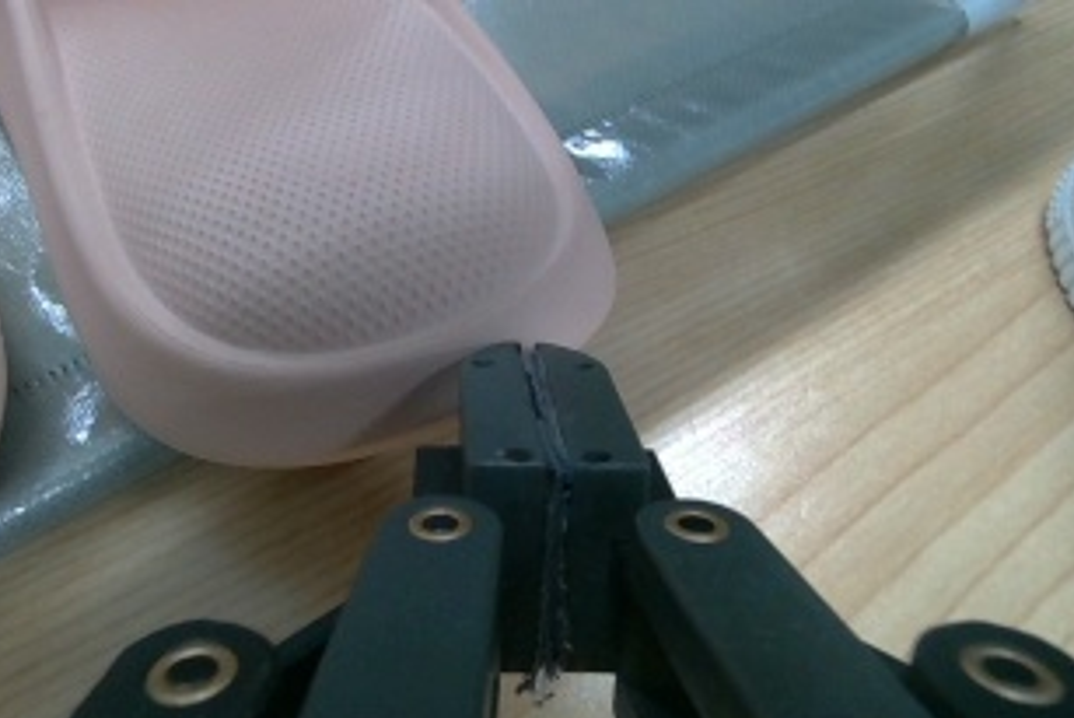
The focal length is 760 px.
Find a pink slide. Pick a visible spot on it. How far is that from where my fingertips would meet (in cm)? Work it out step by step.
Where the fingertips would meet: at (509, 388), depth ~ 10.8 cm
Pink slide: at (320, 218), depth ~ 11.2 cm
Ahead = object depth - fingertip depth = 11.2 - 10.8 = 0.4 cm
Right of the fingertips ~ -2.8 cm
Down from the fingertips ~ -2.5 cm
Total distance = sqrt(ahead**2 + right**2 + down**2) = sqrt(0.4**2 + (-2.8)**2 + (-2.5)**2) = 3.8 cm
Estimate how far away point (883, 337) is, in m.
0.157
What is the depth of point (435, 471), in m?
0.094
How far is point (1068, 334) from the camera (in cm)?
16.0
